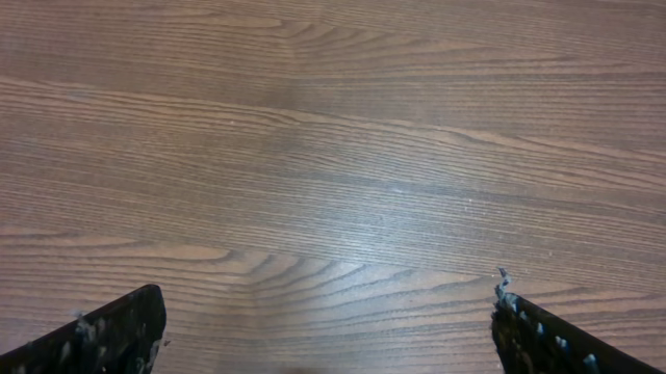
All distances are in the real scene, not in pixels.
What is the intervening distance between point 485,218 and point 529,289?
81mm

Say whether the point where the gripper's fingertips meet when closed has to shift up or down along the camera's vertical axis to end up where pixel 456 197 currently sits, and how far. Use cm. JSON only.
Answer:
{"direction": "up", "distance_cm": 2.3}

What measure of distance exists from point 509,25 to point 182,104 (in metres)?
0.415

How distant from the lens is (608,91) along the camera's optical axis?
1.351ft

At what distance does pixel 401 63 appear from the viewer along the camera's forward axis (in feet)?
1.331

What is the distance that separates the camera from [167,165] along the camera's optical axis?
354mm

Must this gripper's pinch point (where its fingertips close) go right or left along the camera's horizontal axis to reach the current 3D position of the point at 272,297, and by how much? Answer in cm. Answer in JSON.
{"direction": "left", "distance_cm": 5.9}

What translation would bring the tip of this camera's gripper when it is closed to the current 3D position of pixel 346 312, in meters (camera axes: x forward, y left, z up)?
(0.228, -0.012, -0.085)

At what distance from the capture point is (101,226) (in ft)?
1.092

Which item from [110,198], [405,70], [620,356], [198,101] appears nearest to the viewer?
[620,356]

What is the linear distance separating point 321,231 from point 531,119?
10.99 inches

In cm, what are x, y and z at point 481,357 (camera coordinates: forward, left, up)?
(31.9, -14.0, -16.2)

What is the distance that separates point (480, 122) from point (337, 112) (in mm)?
165

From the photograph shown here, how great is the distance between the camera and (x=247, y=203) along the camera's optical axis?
347mm

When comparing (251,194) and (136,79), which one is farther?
(136,79)

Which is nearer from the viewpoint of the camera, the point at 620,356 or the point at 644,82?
the point at 620,356

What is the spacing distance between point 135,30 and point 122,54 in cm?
3.5

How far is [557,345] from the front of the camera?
7.0 cm

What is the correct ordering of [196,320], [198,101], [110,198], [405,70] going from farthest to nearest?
[405,70]
[198,101]
[110,198]
[196,320]

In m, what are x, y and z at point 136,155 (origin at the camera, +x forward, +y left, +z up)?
(0.356, 0.209, 0.035)

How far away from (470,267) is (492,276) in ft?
0.079

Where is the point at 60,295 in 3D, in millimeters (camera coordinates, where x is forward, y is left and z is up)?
(313, 256, -101)

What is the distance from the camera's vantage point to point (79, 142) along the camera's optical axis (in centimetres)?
35.6

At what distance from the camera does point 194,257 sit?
33.0cm

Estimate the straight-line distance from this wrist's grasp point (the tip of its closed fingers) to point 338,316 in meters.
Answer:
0.244

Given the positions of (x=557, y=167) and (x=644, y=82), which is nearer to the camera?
(x=557, y=167)

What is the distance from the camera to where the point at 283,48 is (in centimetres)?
40.3
